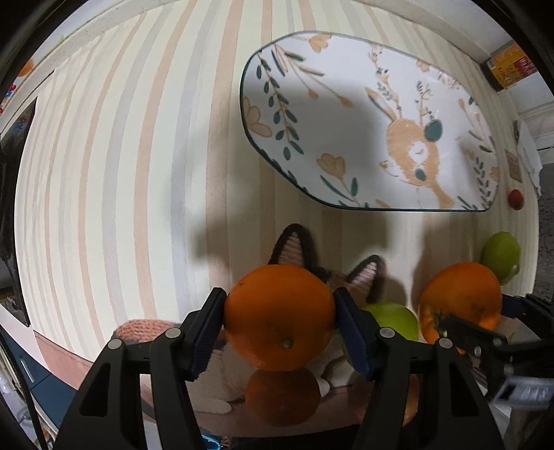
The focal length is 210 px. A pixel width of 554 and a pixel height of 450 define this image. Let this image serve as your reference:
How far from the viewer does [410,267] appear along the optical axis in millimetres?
155

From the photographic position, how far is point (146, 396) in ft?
0.480

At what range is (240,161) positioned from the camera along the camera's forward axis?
0.143 meters

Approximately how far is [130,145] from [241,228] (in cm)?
12.3

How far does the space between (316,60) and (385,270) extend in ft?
0.604

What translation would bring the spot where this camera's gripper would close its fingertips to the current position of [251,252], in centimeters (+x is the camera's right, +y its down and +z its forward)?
(-1.8, -2.3, 1.6)

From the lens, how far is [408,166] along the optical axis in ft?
0.469

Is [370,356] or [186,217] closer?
[370,356]

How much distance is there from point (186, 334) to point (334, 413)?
0.641ft

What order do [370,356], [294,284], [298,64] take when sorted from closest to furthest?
[370,356] → [294,284] → [298,64]

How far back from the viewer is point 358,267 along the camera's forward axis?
152mm

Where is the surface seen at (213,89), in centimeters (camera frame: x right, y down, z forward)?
(-5.3, -11.9, 13.8)

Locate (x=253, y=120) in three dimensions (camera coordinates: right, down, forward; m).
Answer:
(-0.015, -0.071, 0.117)

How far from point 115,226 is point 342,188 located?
0.179 meters

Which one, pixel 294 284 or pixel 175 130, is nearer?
pixel 294 284

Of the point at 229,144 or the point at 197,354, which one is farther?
the point at 229,144

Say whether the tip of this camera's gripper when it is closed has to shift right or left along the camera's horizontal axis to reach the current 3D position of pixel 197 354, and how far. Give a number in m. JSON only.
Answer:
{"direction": "left", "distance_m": 0.031}

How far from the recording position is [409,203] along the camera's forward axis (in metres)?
0.127

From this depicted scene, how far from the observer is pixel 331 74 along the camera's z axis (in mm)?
135

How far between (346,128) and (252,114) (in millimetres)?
70

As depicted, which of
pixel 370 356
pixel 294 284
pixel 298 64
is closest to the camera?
pixel 370 356

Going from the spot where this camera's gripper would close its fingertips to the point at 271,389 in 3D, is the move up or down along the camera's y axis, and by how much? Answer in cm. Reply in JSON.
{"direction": "down", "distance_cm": 6.5}

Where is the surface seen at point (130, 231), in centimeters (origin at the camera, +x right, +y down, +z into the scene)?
(-11.8, -0.4, 14.0)

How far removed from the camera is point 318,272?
0.492 feet

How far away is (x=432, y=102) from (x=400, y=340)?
0.222m

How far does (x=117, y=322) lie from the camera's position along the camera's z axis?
0.142m

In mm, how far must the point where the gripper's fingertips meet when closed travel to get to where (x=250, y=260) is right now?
31
